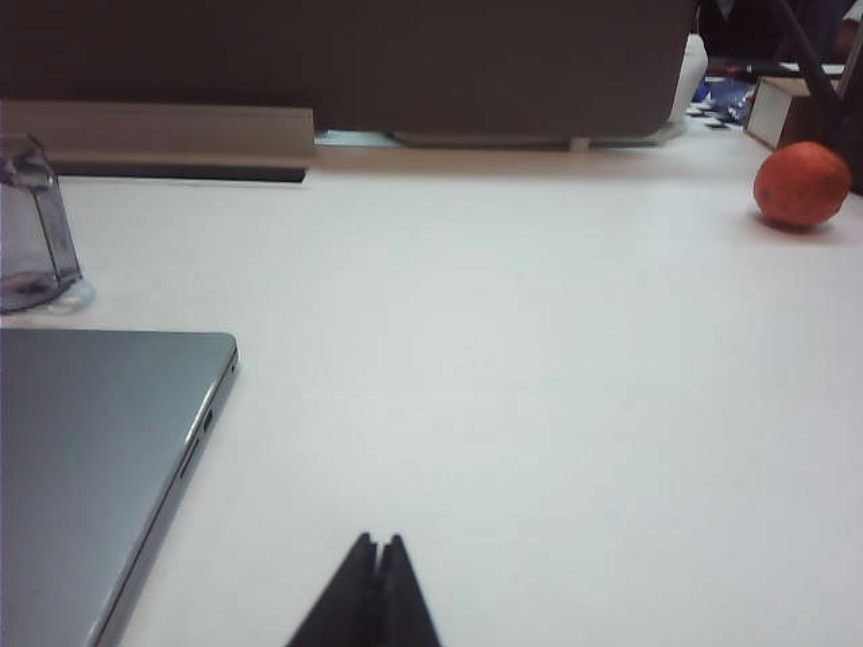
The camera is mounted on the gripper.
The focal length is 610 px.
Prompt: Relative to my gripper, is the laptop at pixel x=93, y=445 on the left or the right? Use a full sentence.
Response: Compared with the jaws, the laptop at pixel x=93, y=445 is off to the left.

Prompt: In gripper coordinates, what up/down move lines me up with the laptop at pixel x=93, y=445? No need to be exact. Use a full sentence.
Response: In the tool frame, the vertical correction needed to align with the laptop at pixel x=93, y=445 is 11 cm down.

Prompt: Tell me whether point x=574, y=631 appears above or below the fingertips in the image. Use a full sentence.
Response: Point x=574, y=631 appears below the fingertips in the image.

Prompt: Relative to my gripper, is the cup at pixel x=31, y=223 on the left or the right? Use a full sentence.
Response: Compared with the jaws, the cup at pixel x=31, y=223 is off to the left.

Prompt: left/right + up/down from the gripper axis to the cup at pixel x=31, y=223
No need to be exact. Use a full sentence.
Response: The sideways and vertical offset from the gripper's axis to the cup at pixel x=31, y=223 is 26 cm left and 7 cm down.

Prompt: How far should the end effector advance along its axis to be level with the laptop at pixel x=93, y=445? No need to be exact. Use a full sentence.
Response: The axial distance from the jaws to the laptop at pixel x=93, y=445 is 15 cm.

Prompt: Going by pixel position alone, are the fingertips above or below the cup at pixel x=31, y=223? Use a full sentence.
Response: In the photo, the fingertips are below the cup at pixel x=31, y=223.

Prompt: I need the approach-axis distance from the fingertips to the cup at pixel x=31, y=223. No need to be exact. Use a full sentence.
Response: The axial distance from the jaws to the cup at pixel x=31, y=223 is 30 cm.

